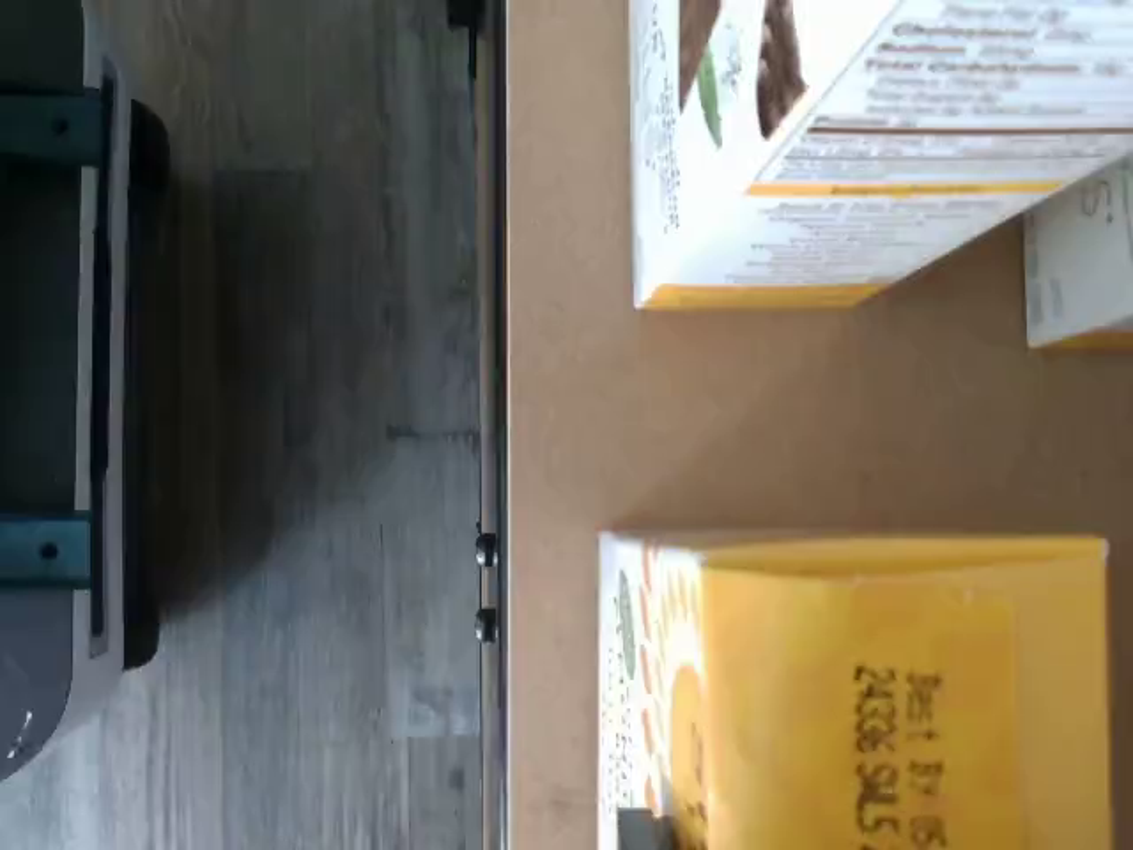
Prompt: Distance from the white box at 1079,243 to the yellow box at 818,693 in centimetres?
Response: 16.3

